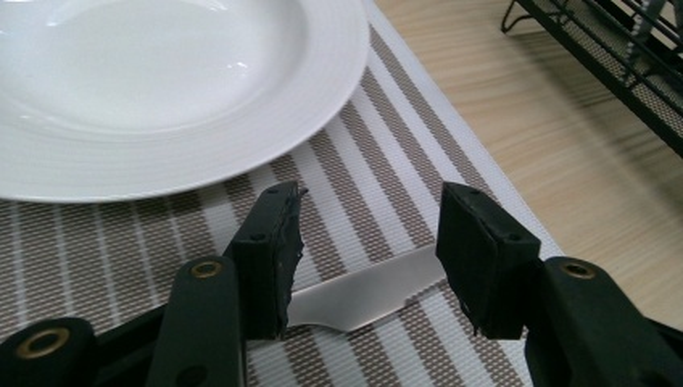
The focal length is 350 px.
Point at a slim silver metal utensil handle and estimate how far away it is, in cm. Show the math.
Pixel: (355, 299)
Edges: (358, 273), (374, 320)
Span in the image = √((374 - 358)² + (320 - 273)²) = 50 px
Physical span ≈ 1.9 cm
Distance from the camera = focal length · physical span / span in the image = 350 · 1.9 / 50 = 13.3 cm
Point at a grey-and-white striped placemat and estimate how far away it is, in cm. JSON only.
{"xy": [94, 257], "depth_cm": 12.7}
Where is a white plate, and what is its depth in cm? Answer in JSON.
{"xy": [161, 92], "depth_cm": 16.6}
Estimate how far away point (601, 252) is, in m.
0.175
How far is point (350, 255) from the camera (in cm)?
14.7
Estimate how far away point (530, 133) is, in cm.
21.1
